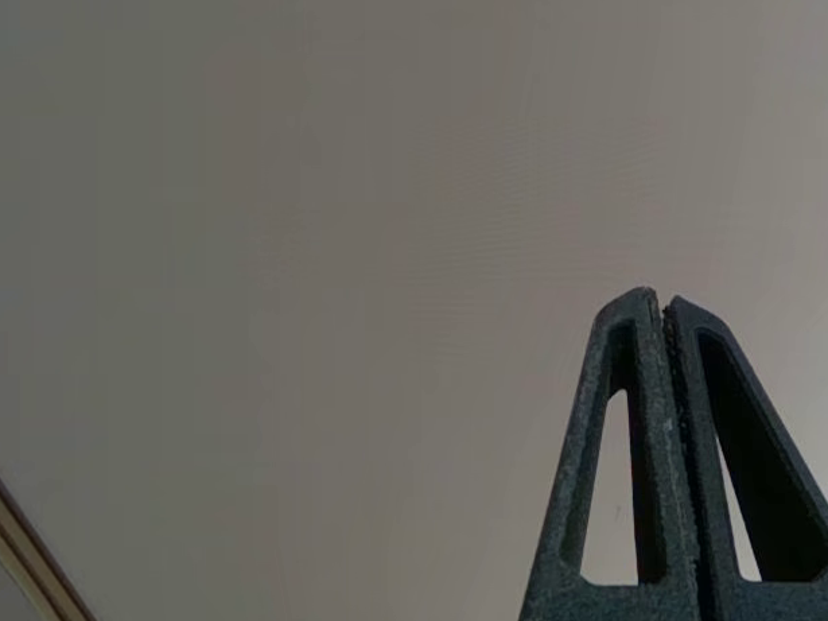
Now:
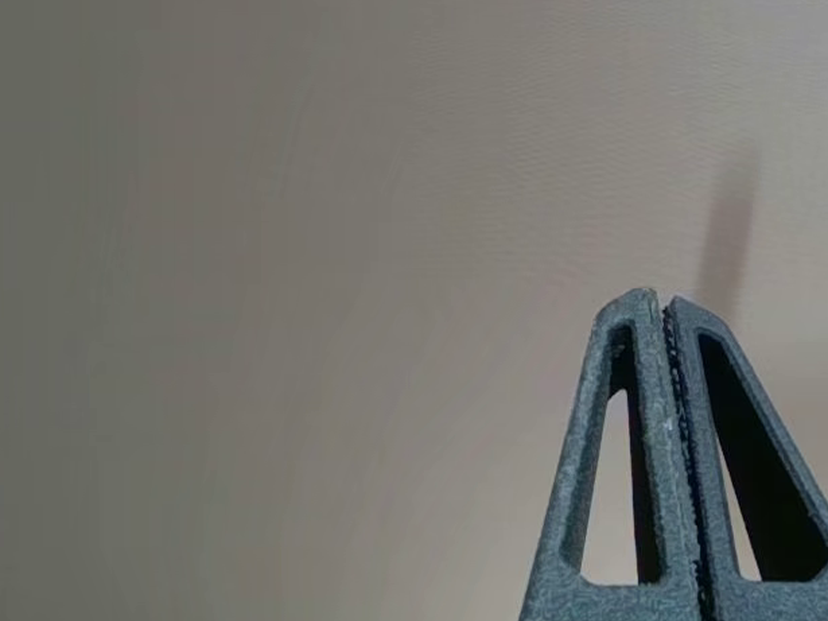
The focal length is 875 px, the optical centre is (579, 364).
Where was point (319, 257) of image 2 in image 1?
[622, 248]
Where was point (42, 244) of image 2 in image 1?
[354, 234]
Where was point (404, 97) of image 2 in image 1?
[745, 87]
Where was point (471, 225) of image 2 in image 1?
[777, 216]
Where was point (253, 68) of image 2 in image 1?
[606, 56]
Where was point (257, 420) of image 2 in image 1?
[519, 413]
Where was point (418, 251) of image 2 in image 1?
[719, 242]
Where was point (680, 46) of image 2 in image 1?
out of view
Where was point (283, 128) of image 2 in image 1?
[620, 117]
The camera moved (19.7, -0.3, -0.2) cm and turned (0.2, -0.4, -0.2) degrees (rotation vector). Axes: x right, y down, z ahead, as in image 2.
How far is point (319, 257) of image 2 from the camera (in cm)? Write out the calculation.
Same point in image 1: (622, 248)
Lens distortion: small
With the camera's turn undone = (622, 248) rotated by (-0.2, 0.4, 0.2) degrees = (629, 251)
Disparity in x = 629 − 319 = 310 px
Pixels from centre = 629 − 579 = 50 px
Depth = (focal length × move right − pixels from centre × move ahead) / disparity = (875 × 19.7 − 50 × (-0.2)) / 310 = (17237.5 − (-10)) / 310 = 17247.5 / 310 = 55.6 cm
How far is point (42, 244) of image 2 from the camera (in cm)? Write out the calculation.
Same point in image 1: (354, 234)
Lens distortion: small
With the camera's turn undone = (354, 234) rotated by (-0.2, 0.4, 0.2) degrees = (361, 237)
Disparity in x = 361 − 42 = 319 px
Pixels from centre = 361 − 579 = -218 px
Depth = (focal length × move right − pixels from centre × move ahead) / disparity = (875 × 19.7 − (-218) × (-0.2)) / 319 = (17237.5 − 43.6) / 319 = 17193.9 / 319 = 53.9 cm
